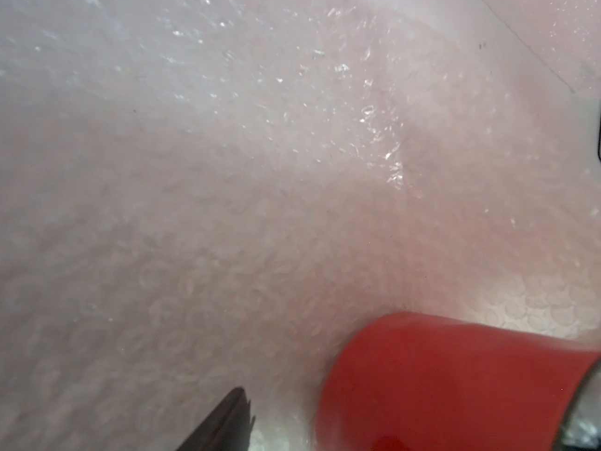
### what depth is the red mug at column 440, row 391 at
The red mug at column 440, row 391 sits about 3.2 inches away.

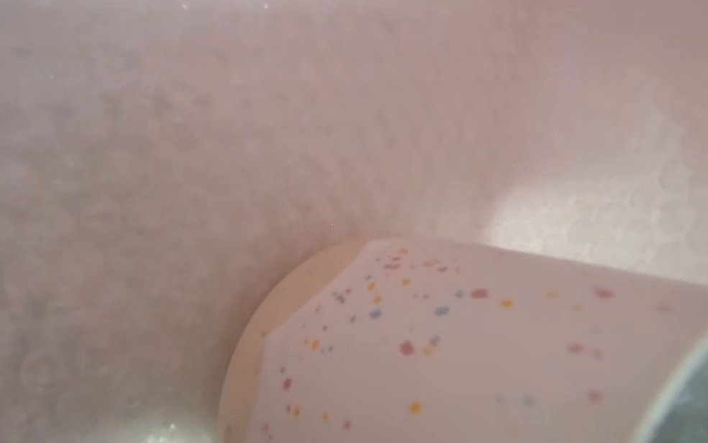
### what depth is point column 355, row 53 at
Point column 355, row 53 sits about 5.5 inches away.

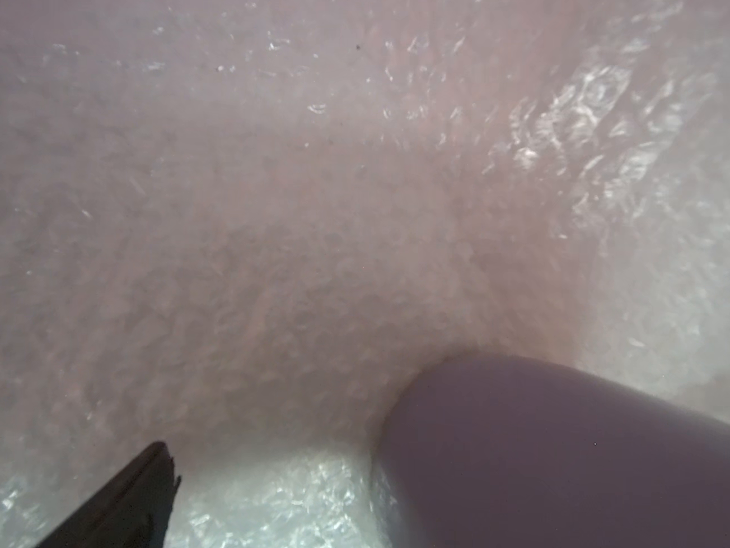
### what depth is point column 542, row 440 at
Point column 542, row 440 sits about 3.6 inches away.

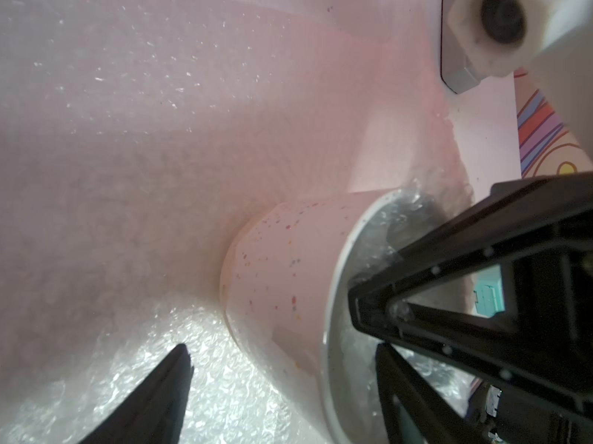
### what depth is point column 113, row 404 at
Point column 113, row 404 sits about 4.3 inches away.

